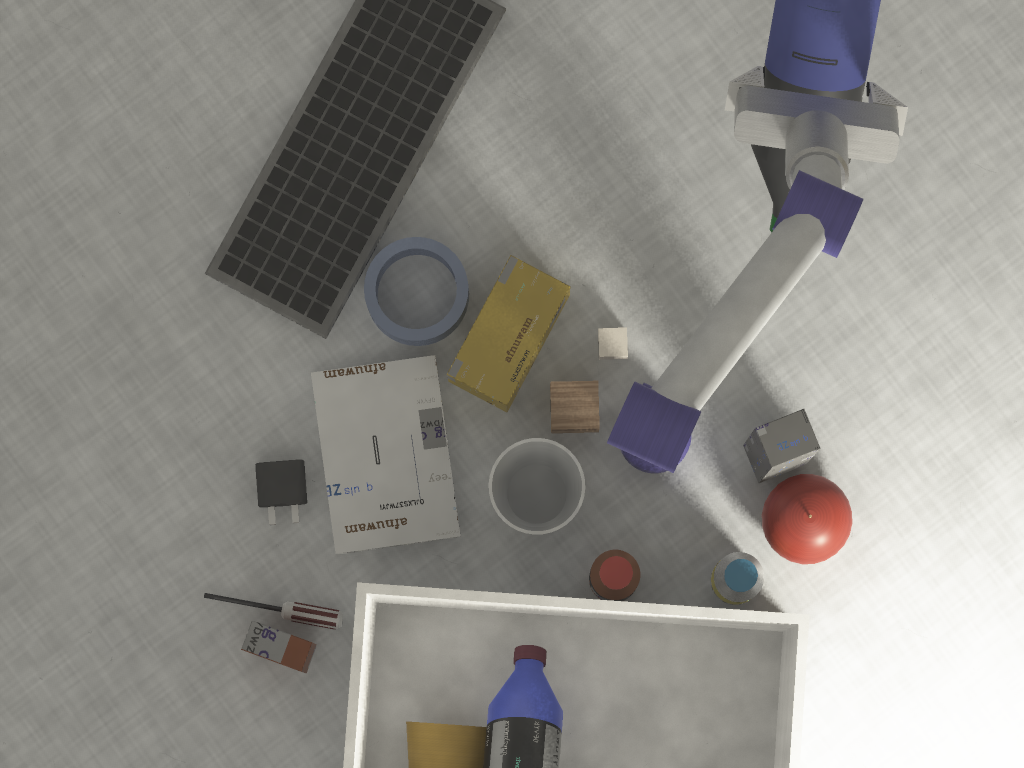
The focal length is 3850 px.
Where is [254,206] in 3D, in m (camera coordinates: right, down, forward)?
(-0.243, -0.168, 3.633)

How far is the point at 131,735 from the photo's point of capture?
11.824ft

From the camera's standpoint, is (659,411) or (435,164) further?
(435,164)

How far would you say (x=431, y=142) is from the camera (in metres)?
3.64

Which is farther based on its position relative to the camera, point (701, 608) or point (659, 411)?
point (701, 608)

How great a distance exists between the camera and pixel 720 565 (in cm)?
353.1

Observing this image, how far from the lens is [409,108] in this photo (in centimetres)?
364.1

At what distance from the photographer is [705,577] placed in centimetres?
361.5

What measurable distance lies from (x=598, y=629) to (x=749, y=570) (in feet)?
0.60

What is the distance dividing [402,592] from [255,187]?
0.47 metres

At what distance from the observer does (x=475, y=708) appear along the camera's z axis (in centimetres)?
360.2

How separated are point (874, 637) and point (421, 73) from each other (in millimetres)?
682

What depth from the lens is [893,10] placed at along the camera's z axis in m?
3.66

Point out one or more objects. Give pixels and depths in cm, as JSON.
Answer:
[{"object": "bottle", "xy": [737, 578], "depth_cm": 350.1}, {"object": "block", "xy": [612, 343], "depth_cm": 360.9}]

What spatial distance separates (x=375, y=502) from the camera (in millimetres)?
3606

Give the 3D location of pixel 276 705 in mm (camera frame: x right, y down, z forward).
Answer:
(-221, 301, 3606)

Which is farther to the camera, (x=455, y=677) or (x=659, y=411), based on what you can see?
(x=455, y=677)

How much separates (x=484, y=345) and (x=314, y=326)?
0.571 feet
